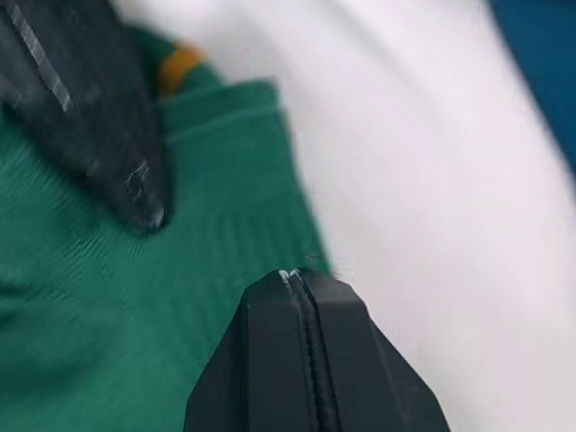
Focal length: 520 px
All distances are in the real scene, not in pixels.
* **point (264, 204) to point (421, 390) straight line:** 6.5 cm.
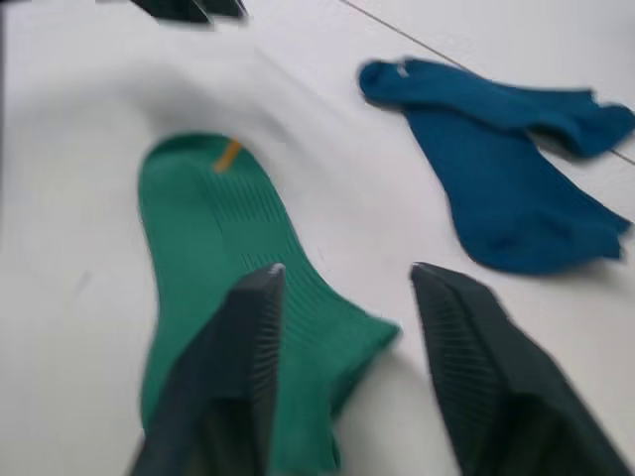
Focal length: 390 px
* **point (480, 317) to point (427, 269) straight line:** 2.3 cm.
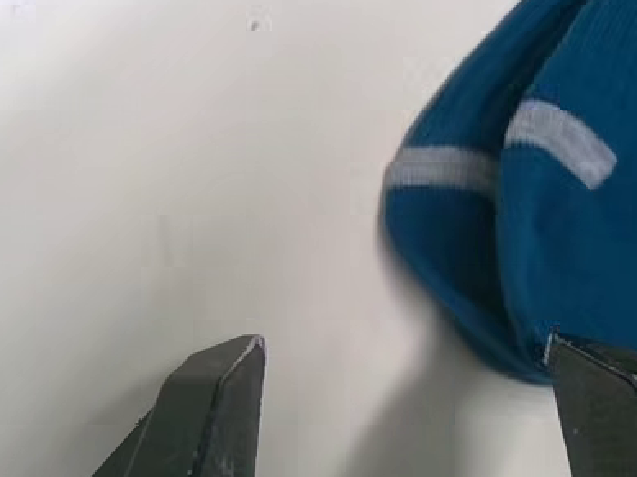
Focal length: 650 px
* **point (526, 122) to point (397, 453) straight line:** 6.3 cm.
